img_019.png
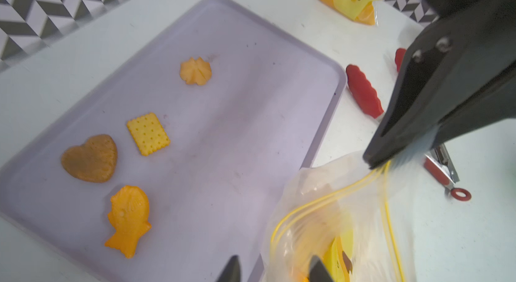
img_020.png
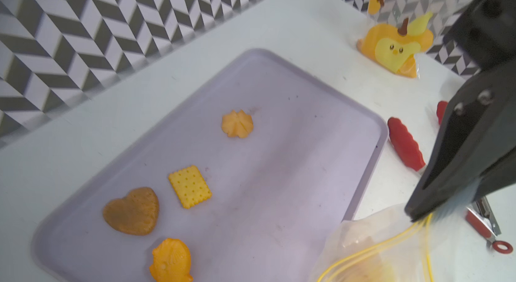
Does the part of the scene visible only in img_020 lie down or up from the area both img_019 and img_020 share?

Up.

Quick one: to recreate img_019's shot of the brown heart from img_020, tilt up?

No.

